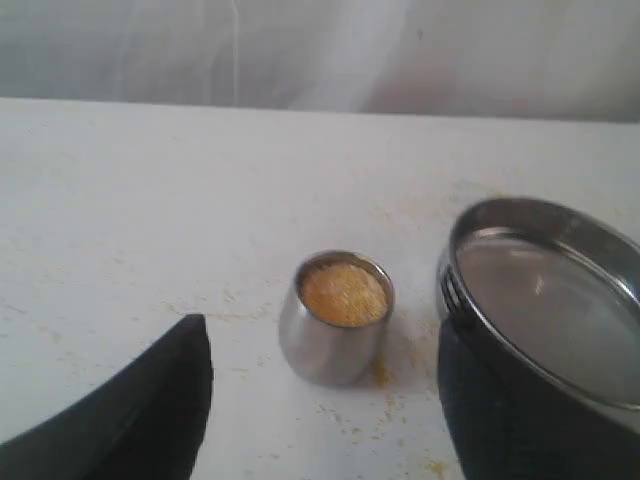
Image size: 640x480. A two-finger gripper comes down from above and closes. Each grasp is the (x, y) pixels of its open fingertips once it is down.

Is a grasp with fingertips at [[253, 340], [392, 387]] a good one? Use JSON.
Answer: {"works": false, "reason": "slips"}

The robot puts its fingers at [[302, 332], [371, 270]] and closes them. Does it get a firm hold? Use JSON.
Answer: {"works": false, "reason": "finger_hits_object"}

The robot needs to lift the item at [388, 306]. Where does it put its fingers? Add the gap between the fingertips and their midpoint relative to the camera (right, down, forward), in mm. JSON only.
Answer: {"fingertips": [[269, 303], [397, 339]], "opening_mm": 90, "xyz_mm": [10, 70, 336]}

